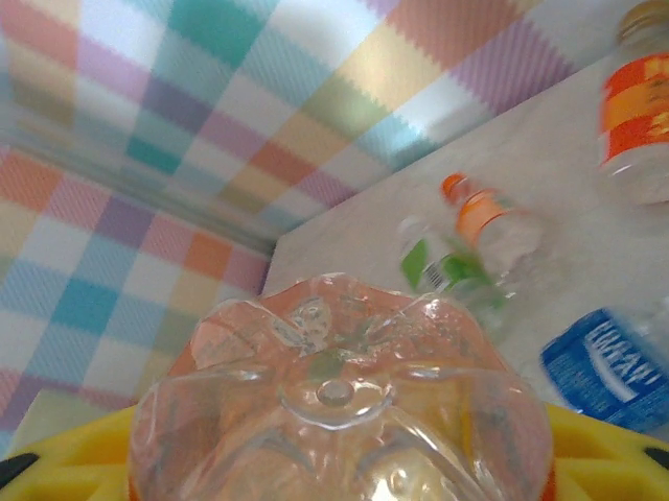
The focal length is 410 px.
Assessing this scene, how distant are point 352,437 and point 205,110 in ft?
1.94

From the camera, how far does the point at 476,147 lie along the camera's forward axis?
46.3cm

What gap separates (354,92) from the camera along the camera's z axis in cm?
48.3

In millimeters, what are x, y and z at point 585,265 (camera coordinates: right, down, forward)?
(191, 10, 304)

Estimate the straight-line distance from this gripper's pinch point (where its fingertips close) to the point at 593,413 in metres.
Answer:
0.19

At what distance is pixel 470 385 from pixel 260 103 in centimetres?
53.0

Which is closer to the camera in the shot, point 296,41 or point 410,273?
point 410,273

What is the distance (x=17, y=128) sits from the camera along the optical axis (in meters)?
0.72

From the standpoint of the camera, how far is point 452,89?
446 millimetres

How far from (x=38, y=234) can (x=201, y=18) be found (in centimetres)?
52.3

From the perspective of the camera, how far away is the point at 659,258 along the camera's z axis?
0.869 ft

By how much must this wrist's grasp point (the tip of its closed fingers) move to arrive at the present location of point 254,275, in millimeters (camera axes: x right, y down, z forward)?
(-172, 17, 840)

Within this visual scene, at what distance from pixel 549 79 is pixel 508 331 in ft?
0.85

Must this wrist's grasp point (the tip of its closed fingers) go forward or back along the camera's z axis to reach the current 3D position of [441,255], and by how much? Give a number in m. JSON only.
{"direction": "forward", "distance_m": 0.266}

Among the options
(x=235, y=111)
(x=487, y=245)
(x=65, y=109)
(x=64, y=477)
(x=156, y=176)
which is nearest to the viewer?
(x=64, y=477)

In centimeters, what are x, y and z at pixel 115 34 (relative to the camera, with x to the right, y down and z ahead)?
(-25.5, -25.9, 48.5)

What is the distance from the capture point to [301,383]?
2.68 inches

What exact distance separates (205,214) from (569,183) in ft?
2.31

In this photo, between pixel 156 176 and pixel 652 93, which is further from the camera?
pixel 156 176

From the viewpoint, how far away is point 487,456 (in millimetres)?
60

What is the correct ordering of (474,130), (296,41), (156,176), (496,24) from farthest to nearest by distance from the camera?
(156,176)
(474,130)
(296,41)
(496,24)

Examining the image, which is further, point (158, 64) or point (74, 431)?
point (158, 64)

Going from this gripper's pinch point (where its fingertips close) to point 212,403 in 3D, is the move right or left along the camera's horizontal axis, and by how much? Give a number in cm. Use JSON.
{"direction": "left", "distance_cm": 2.0}

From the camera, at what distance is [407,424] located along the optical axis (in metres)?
0.06

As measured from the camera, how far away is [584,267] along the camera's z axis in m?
0.30

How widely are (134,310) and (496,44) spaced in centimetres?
72.8

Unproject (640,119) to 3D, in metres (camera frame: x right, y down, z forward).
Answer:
(0.189, -0.081, 0.248)
